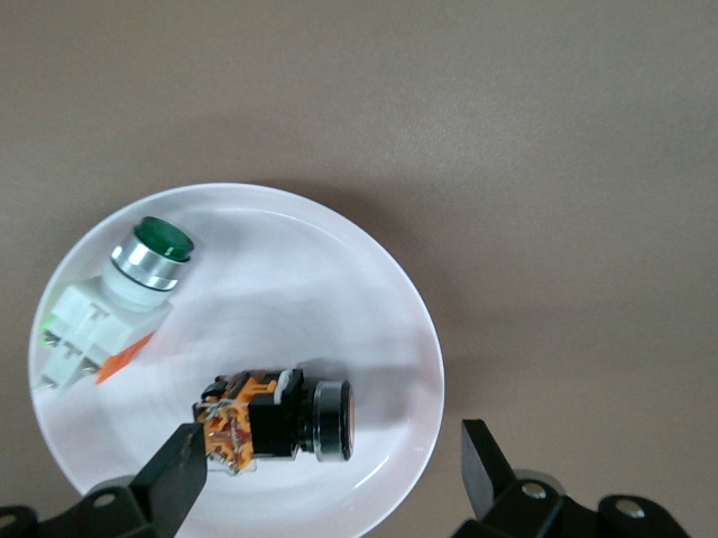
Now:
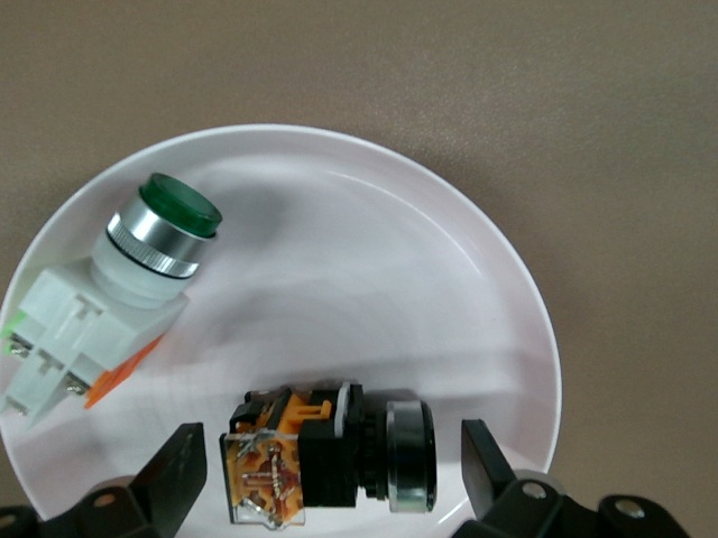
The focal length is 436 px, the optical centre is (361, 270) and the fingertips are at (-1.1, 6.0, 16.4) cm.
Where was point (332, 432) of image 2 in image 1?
[273, 400]
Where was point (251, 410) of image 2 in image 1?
[218, 387]
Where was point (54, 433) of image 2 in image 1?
[74, 401]
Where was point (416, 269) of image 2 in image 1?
[341, 283]
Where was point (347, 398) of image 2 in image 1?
[287, 378]
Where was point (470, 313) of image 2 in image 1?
[381, 314]
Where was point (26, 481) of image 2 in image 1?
[51, 438]
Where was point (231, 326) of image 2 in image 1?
[205, 326]
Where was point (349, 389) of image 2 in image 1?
[291, 372]
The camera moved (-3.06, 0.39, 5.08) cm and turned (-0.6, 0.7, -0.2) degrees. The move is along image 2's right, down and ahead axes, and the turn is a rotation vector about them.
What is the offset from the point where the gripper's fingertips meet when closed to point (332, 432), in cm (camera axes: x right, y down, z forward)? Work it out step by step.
Match in image 1: (273, 400)
Lens distortion: small
Corrected for the turn = (273, 400) rotated by (0.6, -0.7, 0.2) degrees = (267, 395)
Disparity in x = 267 - 332 = -65 px
Pixels from centre = 267 - 361 = -94 px
Depth = (focal length * move right - pixels from centre * move ahead) / disparity = (436 * (-3.06) - (-94) * 5.08) / (-65) = (-1334.16 - (-477.52)) / (-65) = -856.64 / (-65) = 13.2 cm
Right of the camera = (x - centre x) * depth / focal length = (332 - 361) * 13.2 / 436 = -0.9 cm
Down from the camera = (y - centre y) * depth / focal length = (432 - 270) * 13.2 / 436 = 4.9 cm
From the fingertips = (right, down, depth) - fingertips = (-0.9, 4.9, 13.2) - (-1.1, 6.0, 16.4) = (0.2, -1.1, -3.2) cm
Between the fingers? maybe
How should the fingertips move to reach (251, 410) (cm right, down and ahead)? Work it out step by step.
Match in image 1: (218, 387)
Lens distortion: small
Corrected for the turn = (218, 387) rotated by (0.6, -0.7, 0.2) degrees = (212, 382)
Disparity in x = 212 - 251 = -39 px
Pixels from centre = 212 - 361 = -149 px
Depth = (focal length * move right - pixels from centre * move ahead) / disparity = (436 * (-3.06) - (-149) * 5.08) / (-39) = (-1334.16 - (-756.92)) / (-39) = -577.24 / (-39) = 14.8 cm
Right of the camera = (x - centre x) * depth / focal length = (251 - 361) * 14.8 / 436 = -3.7 cm
Down from the camera = (y - centre y) * depth / focal length = (410 - 270) * 14.8 / 436 = 4.8 cm
From the fingertips = (right, down, depth) - fingertips = (-3.7, 4.8, 14.8) - (-1.1, 6.0, 16.4) = (-2.6, -1.2, -1.6) cm
Between the fingers? maybe
